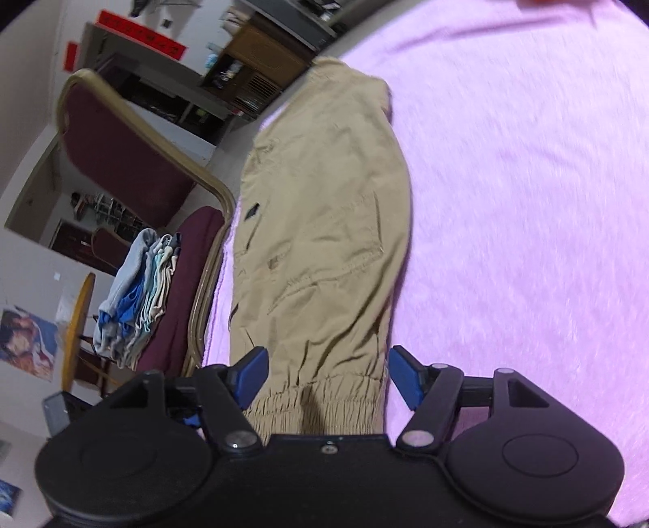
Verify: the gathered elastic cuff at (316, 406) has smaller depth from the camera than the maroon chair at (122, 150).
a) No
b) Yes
b

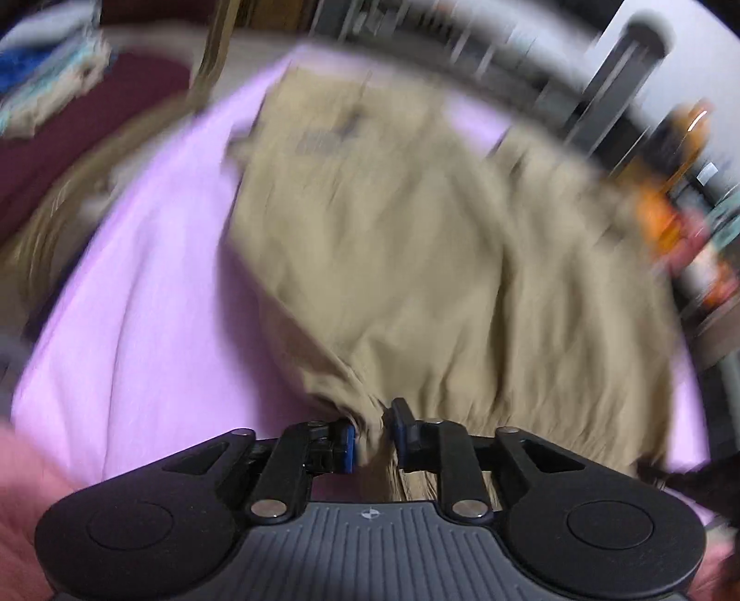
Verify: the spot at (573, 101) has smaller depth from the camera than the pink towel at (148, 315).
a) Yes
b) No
b

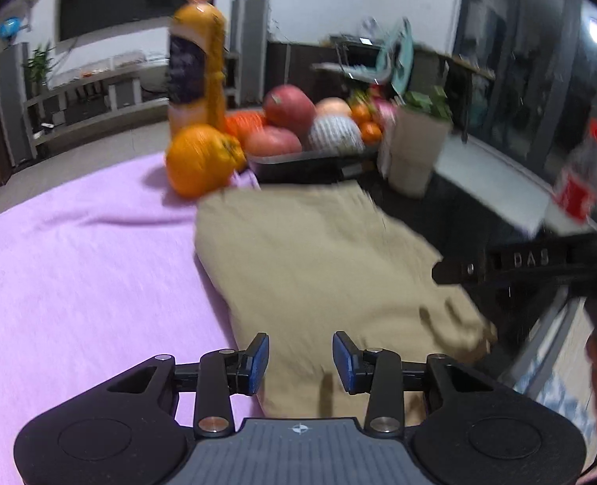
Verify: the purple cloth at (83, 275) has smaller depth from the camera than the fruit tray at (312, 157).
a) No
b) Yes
b

